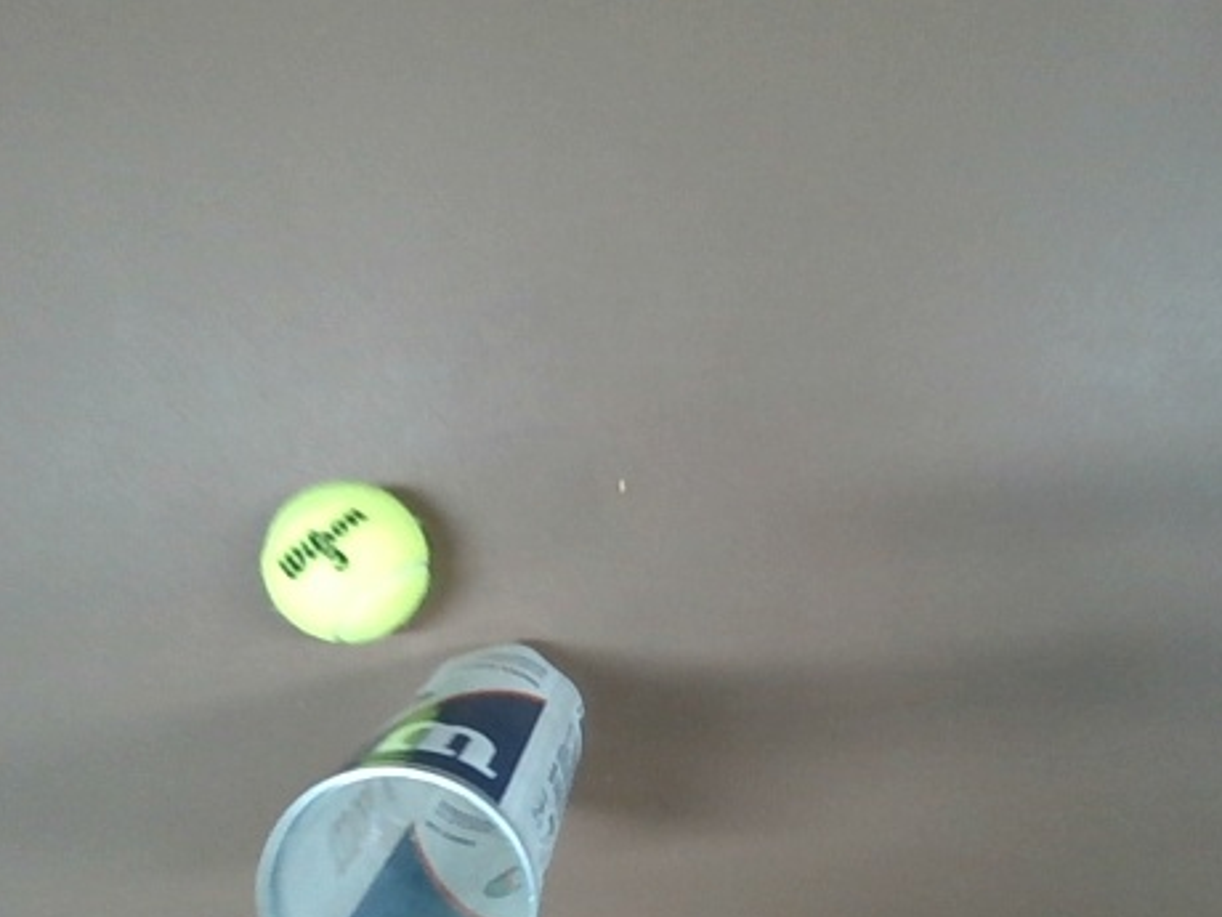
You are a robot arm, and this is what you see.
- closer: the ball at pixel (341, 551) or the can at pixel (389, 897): the can
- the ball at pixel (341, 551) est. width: 7 centimetres
